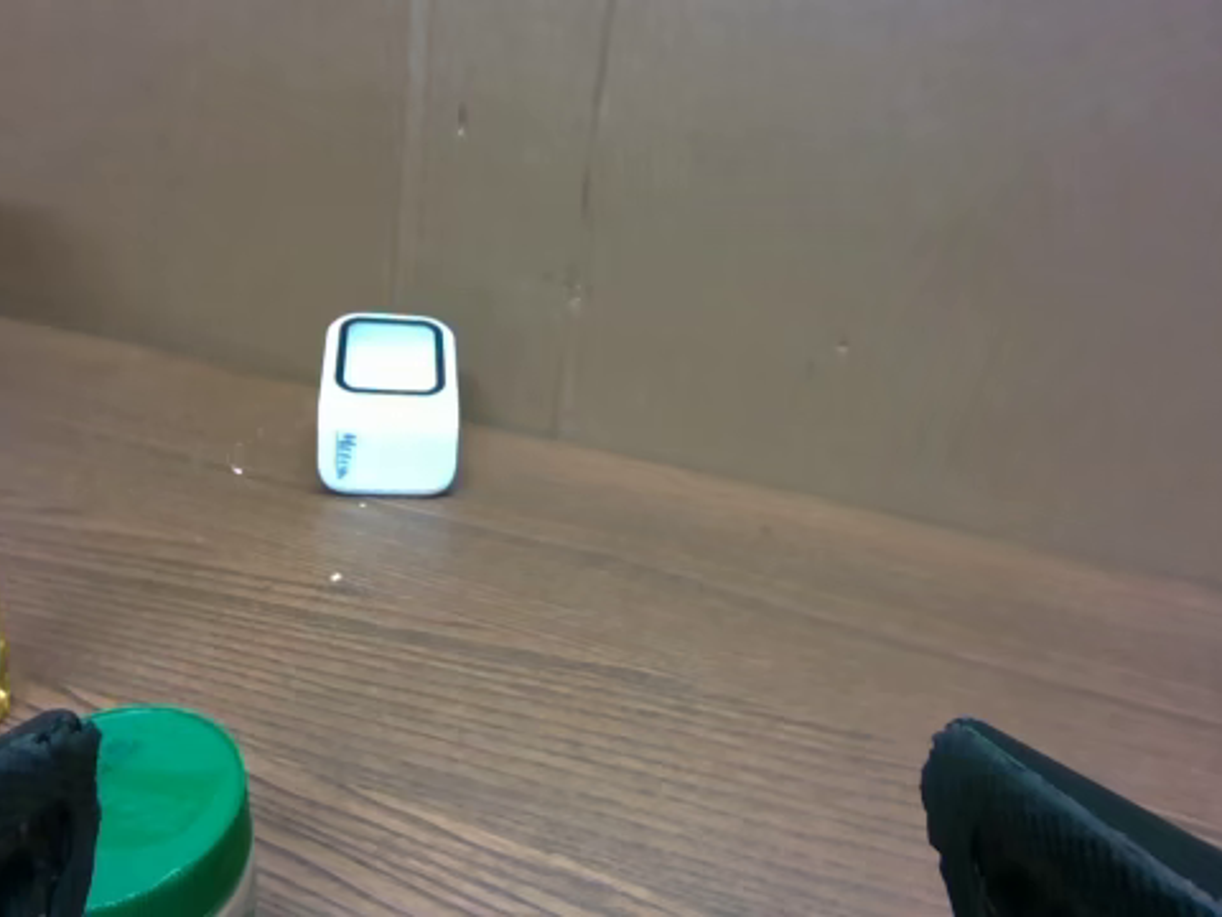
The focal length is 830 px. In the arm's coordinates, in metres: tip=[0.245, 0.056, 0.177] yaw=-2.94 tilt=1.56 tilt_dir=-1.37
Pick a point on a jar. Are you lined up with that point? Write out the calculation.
Jar: pixel (161, 803)
Going straight down, the gripper lands: below the picture
Error right in the picture ≈ -0.081 m
Error up in the picture ≈ 0.076 m
Picture right, in the arm's axes = (cos(yaw), sin(yaw)) = (cos(-2.94), sin(-2.94)) = (-0.980, -0.200)
Picture up, in the arm's axes = (-sin(yaw), cos(yaw)) = (0.200, -0.980)
Move = error right · picture right + error up · picture up = -0.081 · (-0.980, -0.200) + 0.076 · (0.200, -0.980) = (0.095, -0.058) m
Goal = tip + move = (0.245, 0.056) + (0.095, -0.058) = (0.340, -0.002) m
Distance to move = √(0.095² + (-0.058)²) = 0.111 m
Lined up (within 0.02 m)? 0.111 ≥ 0.02, so no
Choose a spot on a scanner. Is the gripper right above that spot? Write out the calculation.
Scanner: pixel (390, 403)
Going straight down, the gripper lands: below the picture
Error right in the picture ≈ -0.079 m
Error up in the picture ≈ 0.421 m
Picture right, in the arm's axes = (cos(yaw), sin(yaw)) = (cos(-2.94), sin(-2.94)) = (-0.980, -0.200)
Picture up, in the arm's axes = (-sin(yaw), cos(yaw)) = (0.200, -0.980)
Move = error right · picture right + error up · picture up = -0.079 · (-0.980, -0.200) + 0.421 · (0.200, -0.980) = (0.162, -0.397) m
Goal = tip + move = (0.245, 0.056) + (0.162, -0.397) = (0.407, -0.341) m
Distance to move = √(0.162² + (-0.397)²) = 0.429 m
Lined up (within 0.02 m)? 0.429 ≥ 0.02, so no
